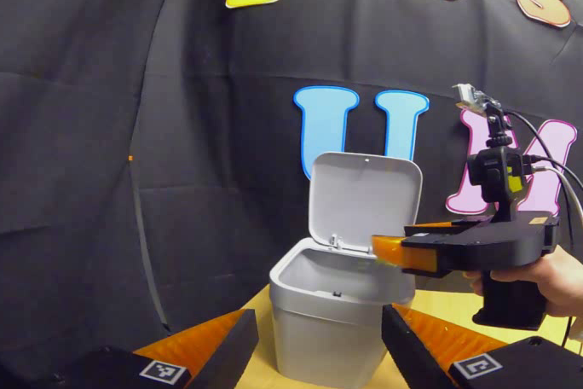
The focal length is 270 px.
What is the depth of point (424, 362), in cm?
7.7
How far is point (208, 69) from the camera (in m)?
0.715
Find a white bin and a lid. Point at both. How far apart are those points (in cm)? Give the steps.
White bin: pixel (334, 287), depth ≈ 55.7 cm
Lid: pixel (364, 185), depth ≈ 47.8 cm
Gap in the image plane ≈ 26.7 cm
Depth gap = 55.7 - 47.8 = 7.9 cm
Straight-line distance = √(gap in the image plane² + depth gap²) = √(26.7² + 7.9²) = 27.8 cm
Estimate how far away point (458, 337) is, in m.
0.090
